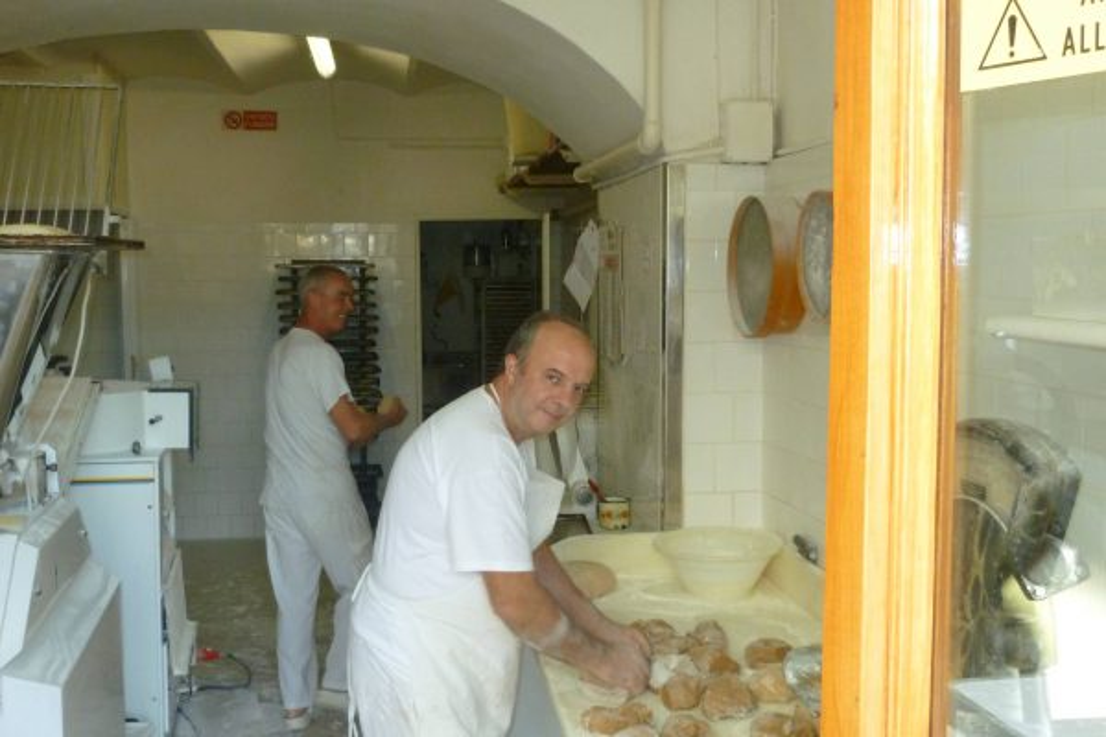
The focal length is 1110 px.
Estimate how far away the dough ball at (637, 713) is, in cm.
214.7
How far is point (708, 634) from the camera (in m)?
2.562
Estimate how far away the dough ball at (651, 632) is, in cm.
260.2
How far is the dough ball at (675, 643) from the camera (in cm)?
250.0
